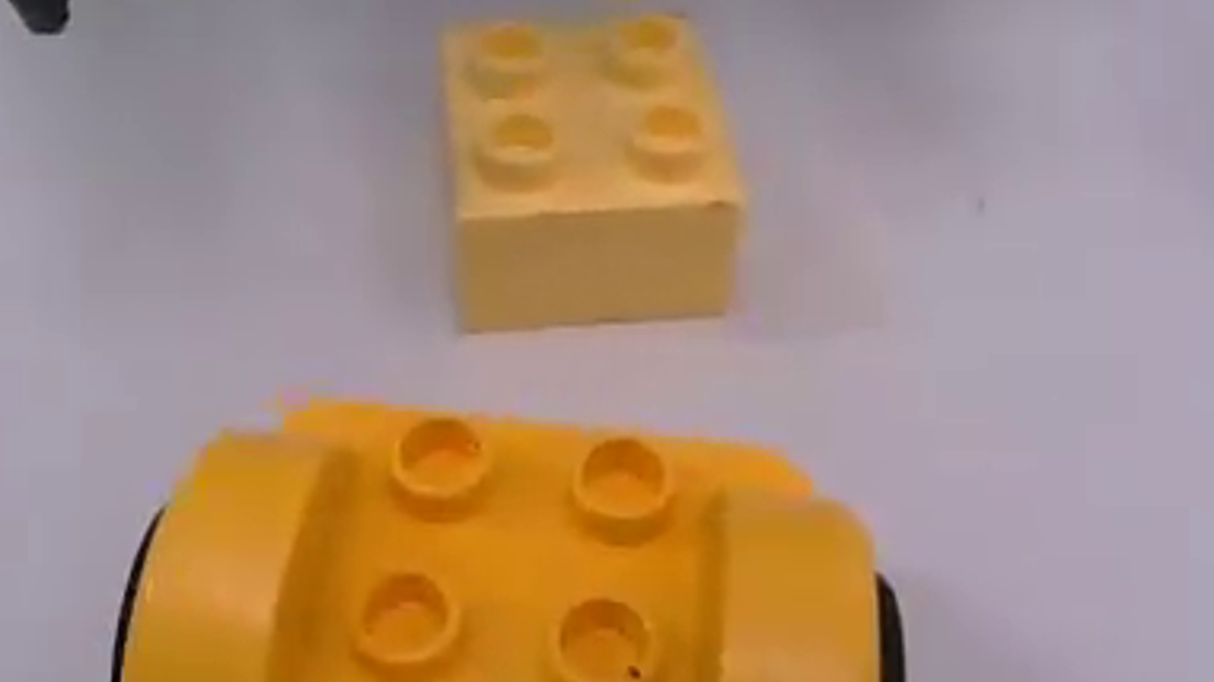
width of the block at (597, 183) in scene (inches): 1.3
